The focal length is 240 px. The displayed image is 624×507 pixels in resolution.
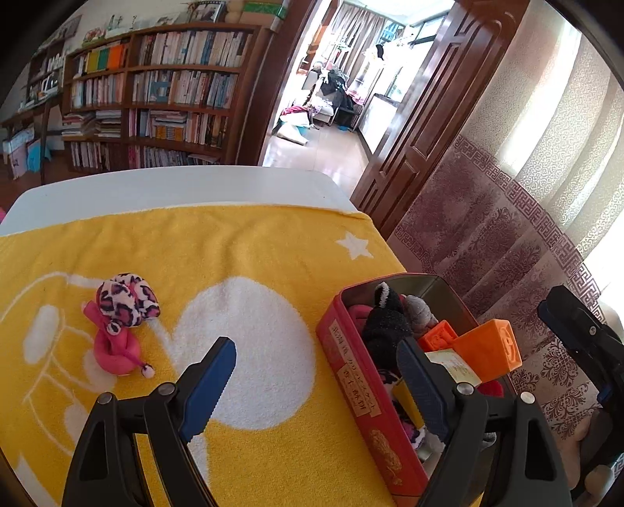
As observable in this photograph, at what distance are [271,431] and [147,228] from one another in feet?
0.929

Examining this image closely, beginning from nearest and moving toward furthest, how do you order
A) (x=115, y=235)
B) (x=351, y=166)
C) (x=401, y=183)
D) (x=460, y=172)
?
(x=115, y=235) → (x=460, y=172) → (x=401, y=183) → (x=351, y=166)

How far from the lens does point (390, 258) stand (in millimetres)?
377

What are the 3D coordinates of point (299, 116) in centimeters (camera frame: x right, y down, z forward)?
(-20.9, -197.4, 251.6)

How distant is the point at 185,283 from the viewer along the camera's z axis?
23.0 cm

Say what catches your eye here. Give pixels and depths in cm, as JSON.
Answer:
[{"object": "orange plastic cube", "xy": [490, 349], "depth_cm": 16.8}, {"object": "pale yellow-green cardboard medicine box", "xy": [454, 365], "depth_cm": 15.6}, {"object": "red rectangular metal tin", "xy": [353, 365], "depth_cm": 19.0}]

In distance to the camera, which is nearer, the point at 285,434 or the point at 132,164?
the point at 285,434

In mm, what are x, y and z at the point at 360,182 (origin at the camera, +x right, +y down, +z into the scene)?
(311, -641, 1574)

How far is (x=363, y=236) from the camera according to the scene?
1.297ft

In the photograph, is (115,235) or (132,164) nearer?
(115,235)

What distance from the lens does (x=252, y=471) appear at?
135 millimetres

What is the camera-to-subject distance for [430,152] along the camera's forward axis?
865mm

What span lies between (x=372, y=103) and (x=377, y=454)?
4.834 m

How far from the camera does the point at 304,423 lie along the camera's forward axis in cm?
17.7

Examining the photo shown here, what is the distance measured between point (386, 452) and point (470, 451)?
0.149 m

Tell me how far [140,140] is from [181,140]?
0.316 metres

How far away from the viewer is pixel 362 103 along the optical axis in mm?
3316

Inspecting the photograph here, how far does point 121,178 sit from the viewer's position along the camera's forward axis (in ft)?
1.027
